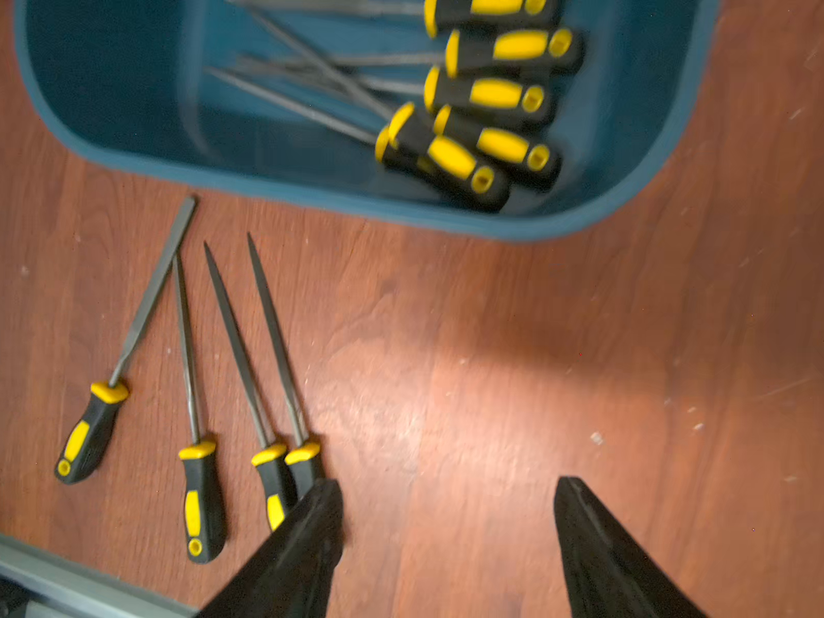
Operator: What two moves in the plane perpendicular to the gripper's axis would put the TCP in line with the shallow teal plastic storage box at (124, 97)?
Options: left 15.9 cm, then down 9.7 cm | left 15.9 cm, then up 9.7 cm | right 15.9 cm, then down 9.7 cm | right 15.9 cm, then up 9.7 cm
Robot: left 15.9 cm, then up 9.7 cm
